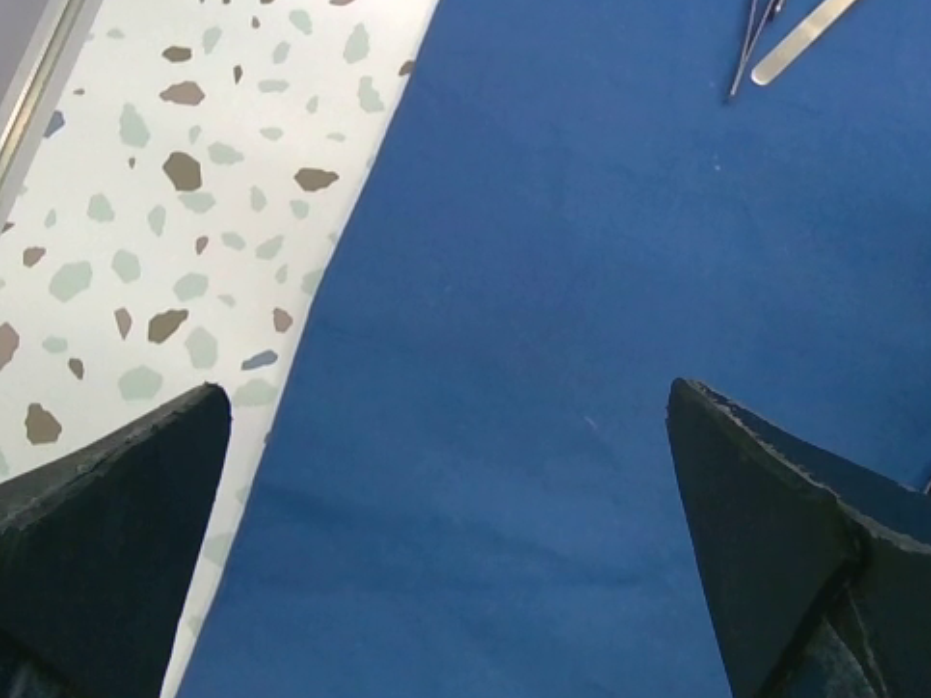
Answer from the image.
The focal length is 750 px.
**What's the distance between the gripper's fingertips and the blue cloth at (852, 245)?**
~0.24 m.

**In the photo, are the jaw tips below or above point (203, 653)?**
Above.

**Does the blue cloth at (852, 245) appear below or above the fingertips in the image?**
Above.

